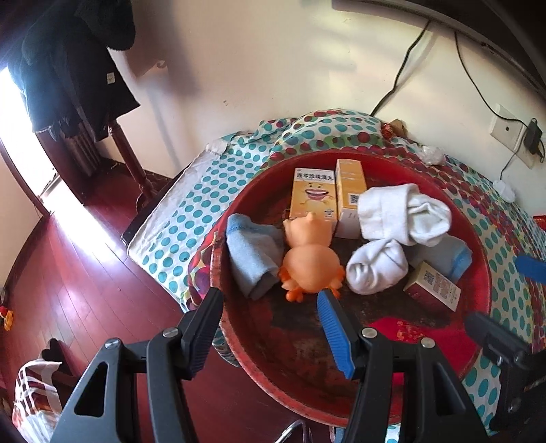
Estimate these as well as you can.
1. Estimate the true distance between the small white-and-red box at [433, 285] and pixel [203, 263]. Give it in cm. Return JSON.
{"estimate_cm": 24.9}
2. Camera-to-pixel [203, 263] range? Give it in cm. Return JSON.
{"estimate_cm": 22.5}
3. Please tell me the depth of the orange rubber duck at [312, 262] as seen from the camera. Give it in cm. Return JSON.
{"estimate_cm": 17.1}
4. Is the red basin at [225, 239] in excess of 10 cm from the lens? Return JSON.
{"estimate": true}
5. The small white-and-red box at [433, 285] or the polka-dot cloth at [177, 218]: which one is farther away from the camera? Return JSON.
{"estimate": "polka-dot cloth"}
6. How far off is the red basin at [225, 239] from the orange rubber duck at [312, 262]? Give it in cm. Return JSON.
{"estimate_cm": 8.3}
